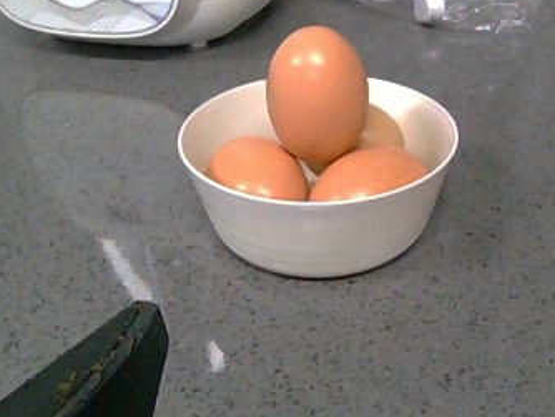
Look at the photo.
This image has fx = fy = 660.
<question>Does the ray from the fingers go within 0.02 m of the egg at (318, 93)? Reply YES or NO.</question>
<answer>NO</answer>
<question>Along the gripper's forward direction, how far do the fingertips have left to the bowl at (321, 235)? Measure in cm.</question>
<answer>13 cm</answer>
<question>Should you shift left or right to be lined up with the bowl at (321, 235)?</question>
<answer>left</answer>
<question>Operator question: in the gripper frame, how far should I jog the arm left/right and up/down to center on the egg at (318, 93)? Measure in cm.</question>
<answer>left: 3 cm, then down: 4 cm</answer>
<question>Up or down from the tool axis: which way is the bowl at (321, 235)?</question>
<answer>down</answer>
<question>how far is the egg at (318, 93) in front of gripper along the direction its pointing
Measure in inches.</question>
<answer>7 in</answer>
